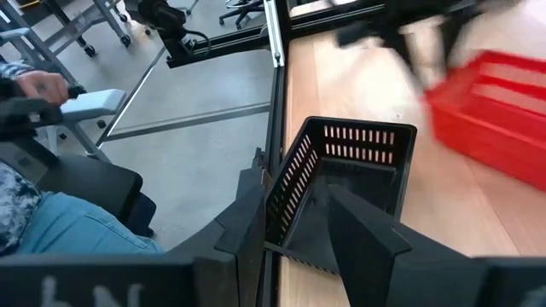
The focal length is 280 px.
- Pixel (525,182) is it farther from camera than pixel (494,43)? (yes/no)
- no
- depth of pixel (131,101)
A rough figure will do.
- 180cm
- Can you estimate how far pixel (94,43) is from pixel (525,46)? A rough figure will do.
- 362cm
- Let me know whether pixel (525,46) is farther from the camera than 20cm. (yes/no)
- yes
